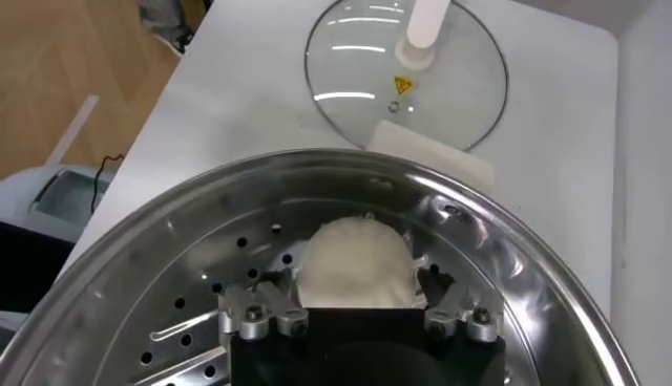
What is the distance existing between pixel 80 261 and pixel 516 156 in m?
0.460

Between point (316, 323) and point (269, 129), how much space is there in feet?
1.080

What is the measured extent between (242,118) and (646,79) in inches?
21.24

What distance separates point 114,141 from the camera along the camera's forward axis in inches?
47.47

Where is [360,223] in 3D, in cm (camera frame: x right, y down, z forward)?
(1.5, 1.9, 24.7)

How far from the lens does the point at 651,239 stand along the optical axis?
1.262 ft

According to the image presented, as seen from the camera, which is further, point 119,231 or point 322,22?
point 322,22

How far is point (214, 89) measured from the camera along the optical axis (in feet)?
1.504

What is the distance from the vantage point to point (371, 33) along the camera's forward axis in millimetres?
500

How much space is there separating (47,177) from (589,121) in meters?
1.196

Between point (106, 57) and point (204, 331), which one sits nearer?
point (204, 331)

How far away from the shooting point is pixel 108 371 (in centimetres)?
20.5

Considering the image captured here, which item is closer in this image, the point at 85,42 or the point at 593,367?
the point at 593,367

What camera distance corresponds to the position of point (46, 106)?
1233mm

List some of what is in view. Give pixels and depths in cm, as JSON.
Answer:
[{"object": "baozi", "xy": [355, 264], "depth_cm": 23.2}, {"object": "perforated tray", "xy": [200, 346], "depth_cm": 21.5}]

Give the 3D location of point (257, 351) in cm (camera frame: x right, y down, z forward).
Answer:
(-3.3, 6.2, 13.8)

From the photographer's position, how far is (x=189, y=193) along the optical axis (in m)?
0.170

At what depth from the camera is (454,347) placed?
147 mm
